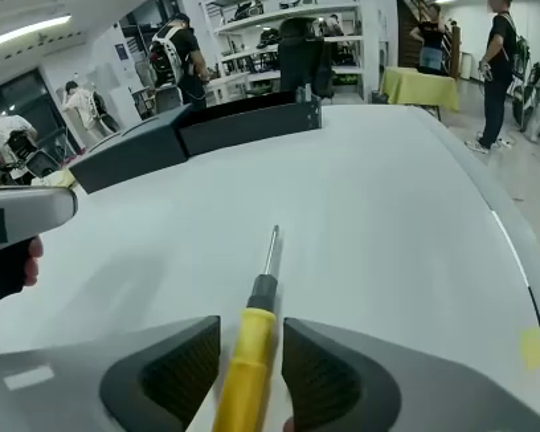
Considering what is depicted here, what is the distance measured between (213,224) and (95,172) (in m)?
0.300

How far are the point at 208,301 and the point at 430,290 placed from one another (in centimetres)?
14.9

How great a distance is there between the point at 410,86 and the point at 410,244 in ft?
7.808

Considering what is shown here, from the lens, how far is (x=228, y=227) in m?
0.179

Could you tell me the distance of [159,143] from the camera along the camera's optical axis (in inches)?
10.96

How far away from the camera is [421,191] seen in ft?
0.562

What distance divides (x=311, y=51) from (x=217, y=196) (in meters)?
1.710

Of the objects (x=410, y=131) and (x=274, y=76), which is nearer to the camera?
(x=410, y=131)

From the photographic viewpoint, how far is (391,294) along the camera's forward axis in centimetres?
11.2

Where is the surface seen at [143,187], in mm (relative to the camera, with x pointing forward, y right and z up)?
(274, -194, 46)

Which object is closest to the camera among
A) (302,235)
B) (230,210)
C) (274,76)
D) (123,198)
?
(302,235)

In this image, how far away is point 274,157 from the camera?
0.261 meters

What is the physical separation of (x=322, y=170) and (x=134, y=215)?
0.780 feet

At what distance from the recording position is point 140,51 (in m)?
3.913

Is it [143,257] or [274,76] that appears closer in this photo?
[143,257]

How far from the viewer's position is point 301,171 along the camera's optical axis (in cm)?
22.5

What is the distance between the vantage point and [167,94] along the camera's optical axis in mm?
1570

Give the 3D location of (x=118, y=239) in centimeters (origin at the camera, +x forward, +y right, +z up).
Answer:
(19.5, -17.5, -2.6)

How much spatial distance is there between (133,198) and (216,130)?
0.163 m

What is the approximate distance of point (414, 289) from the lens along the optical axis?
0.110 metres

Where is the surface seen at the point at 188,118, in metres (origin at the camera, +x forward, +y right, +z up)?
(0.340, -0.151, 0.186)

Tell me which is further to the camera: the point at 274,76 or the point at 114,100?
the point at 114,100

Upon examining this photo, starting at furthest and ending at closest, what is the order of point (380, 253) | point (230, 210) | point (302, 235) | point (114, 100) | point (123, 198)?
point (114, 100)
point (123, 198)
point (230, 210)
point (302, 235)
point (380, 253)
